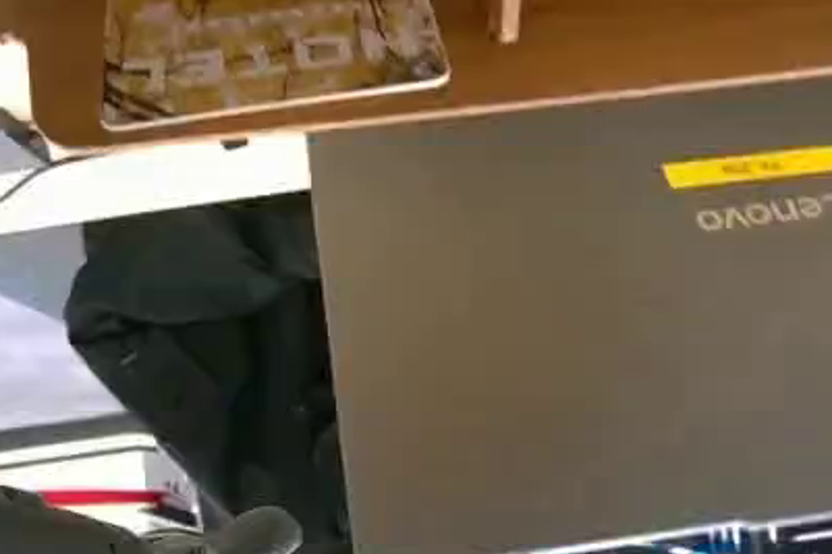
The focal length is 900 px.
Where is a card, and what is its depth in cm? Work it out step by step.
Position in the image: (274, 38)
Endpoints: (101, 55), (438, 25)
Size in the image = √((438 - 101)² + (55 - 25)²) = 338 px
Physical size ≈ 5.4 cm
Depth = focal length · physical size / size in the image = 900 · 5.4 / 338 = 14.4 cm
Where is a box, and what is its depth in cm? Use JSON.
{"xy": [685, 25], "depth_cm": 18.2}
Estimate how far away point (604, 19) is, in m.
0.18
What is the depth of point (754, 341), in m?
0.32
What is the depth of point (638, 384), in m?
0.31
